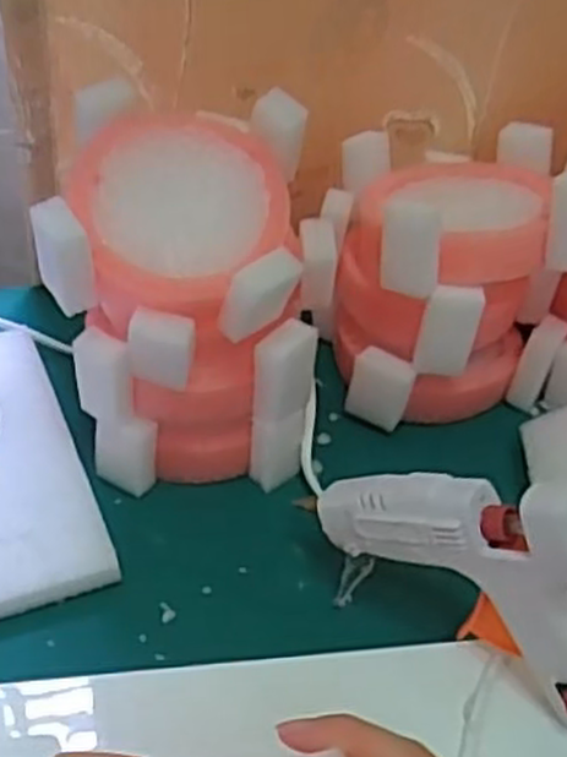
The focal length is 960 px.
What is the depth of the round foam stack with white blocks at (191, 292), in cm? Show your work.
Opposite edges: (142, 115), (142, 495)
Real span ≈ 18.4 cm
Span in the image = 495 - 115 = 380 px
Depth = focal length * real span / span in the image = 960 * 18.4 / 380 = 46.5 cm
